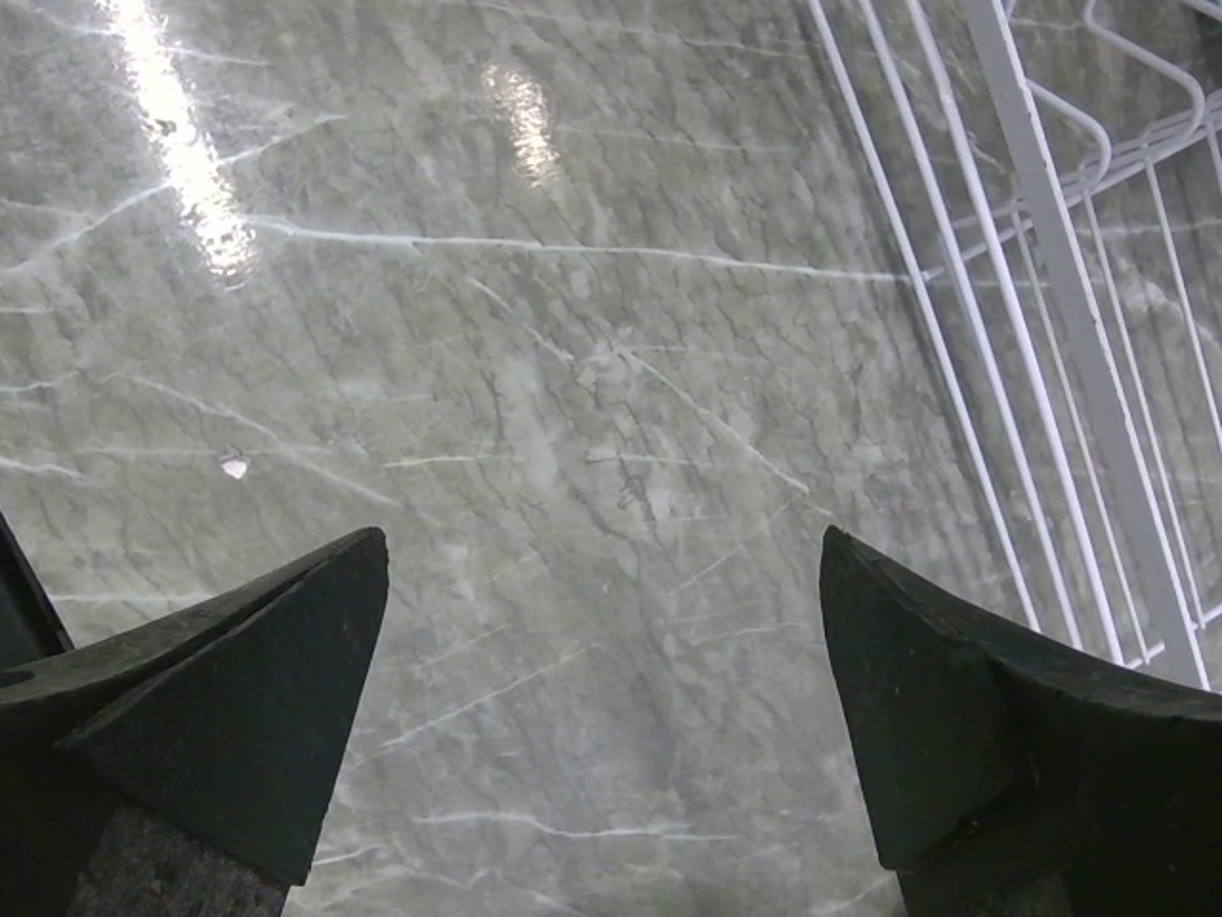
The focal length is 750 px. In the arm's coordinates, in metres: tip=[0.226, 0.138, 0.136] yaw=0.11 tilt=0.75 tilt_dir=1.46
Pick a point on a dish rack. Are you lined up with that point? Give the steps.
Dish rack: pixel (1041, 161)
Going straight down, the gripper lands at: (545, 455)
Offset right in the image ≈ 0.106 m
Offset up in the image ≈ 0.082 m
Image right, in the arm's axes = (cos(yaw), sin(yaw)) = (cos(0.11), sin(0.11)) = (0.994, 0.110)
Image up, in the arm's axes = (-sin(yaw), cos(yaw)) = (-0.110, 0.994)
Move = offset right · image right + offset up · image up = 0.106 · (0.994, 0.110) + 0.082 · (-0.110, 0.994) = (0.096, 0.093) m
New position = tip + move = (0.226, 0.138) + (0.096, 0.093) = (0.322, 0.231) m
Distance to move = √(0.096² + 0.093²) = 0.134 m
Lined up (within 0.02 m)? 0.134 ≥ 0.02, so no
